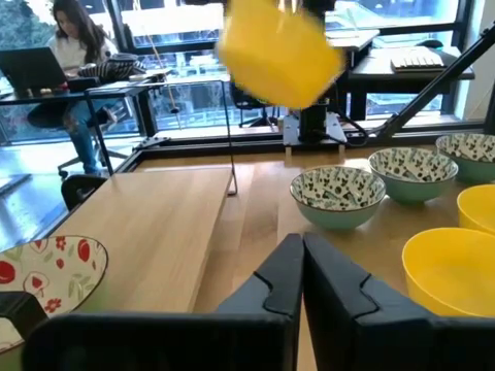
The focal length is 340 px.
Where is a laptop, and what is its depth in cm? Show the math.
Position in the image: (31, 68)
Edge pixels: (26, 48), (30, 89)
Apparent size = sqrt((30 - 26)^2 + (89 - 48)^2) = 41 px
Actual size ≈ 21.9 cm
Distance = focal length * actual size / apparent size = 340 * 21.9 / 41 = 181.6 cm
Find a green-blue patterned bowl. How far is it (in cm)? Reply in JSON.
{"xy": [482, 147], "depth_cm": 55.6}
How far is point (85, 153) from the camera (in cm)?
224.3
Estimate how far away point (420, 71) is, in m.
0.987
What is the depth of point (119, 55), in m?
2.102
